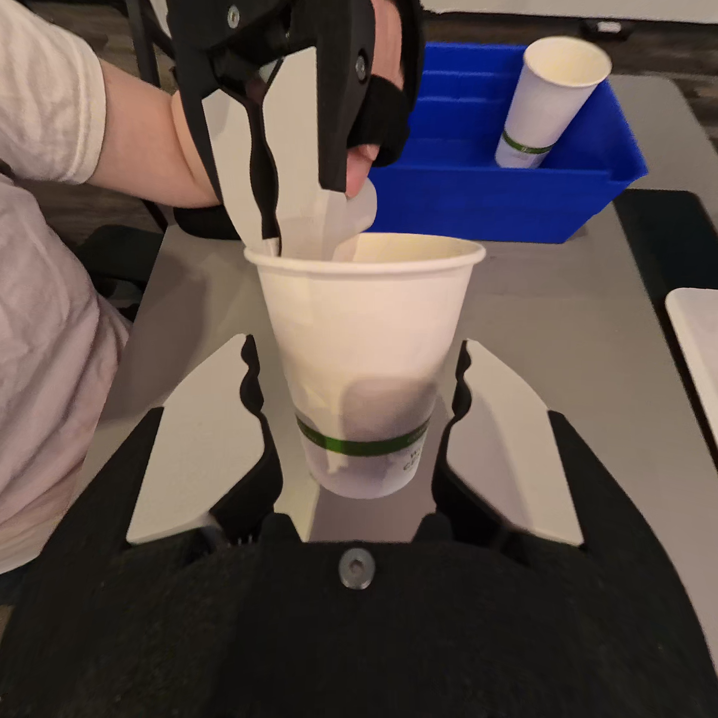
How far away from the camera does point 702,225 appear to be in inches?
15.32

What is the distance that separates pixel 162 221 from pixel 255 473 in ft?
3.587

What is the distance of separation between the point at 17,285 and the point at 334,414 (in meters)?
0.297

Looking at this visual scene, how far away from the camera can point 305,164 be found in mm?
113

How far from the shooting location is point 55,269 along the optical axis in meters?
0.267

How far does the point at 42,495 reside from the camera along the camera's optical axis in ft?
0.927

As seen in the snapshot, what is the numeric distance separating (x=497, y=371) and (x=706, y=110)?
2882mm

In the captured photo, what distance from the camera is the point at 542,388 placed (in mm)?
306

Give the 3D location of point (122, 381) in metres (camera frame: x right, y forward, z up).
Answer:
(-0.238, 0.303, -0.023)

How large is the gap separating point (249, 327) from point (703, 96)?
2979 millimetres

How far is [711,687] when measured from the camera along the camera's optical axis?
0.041 m

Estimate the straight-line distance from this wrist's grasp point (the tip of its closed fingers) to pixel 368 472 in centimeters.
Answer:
6.1

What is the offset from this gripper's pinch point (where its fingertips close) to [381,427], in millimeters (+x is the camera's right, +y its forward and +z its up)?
(9, -25, -37)

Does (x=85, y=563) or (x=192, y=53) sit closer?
(x=85, y=563)

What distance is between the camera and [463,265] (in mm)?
90

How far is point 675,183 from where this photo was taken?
41.7 cm

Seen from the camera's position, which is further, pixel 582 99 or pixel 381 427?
pixel 582 99

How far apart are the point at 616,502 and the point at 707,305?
445 mm

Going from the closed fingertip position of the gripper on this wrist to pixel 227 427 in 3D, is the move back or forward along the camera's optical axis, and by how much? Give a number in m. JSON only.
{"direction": "back", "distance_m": 0.064}

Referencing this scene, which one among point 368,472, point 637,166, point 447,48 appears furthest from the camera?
point 447,48

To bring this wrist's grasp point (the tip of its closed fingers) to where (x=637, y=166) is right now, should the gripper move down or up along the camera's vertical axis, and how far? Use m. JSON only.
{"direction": "up", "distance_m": 0.170}

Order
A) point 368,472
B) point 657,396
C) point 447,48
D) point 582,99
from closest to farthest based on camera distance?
point 368,472, point 657,396, point 582,99, point 447,48

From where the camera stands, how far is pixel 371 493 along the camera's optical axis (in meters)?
0.142

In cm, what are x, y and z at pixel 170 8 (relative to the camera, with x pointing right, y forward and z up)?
(-7.4, 11.8, 13.7)

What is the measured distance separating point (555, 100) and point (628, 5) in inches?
116.86

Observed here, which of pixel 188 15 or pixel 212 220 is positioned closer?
pixel 188 15

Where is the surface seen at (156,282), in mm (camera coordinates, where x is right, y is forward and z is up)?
(-234, 348, 88)
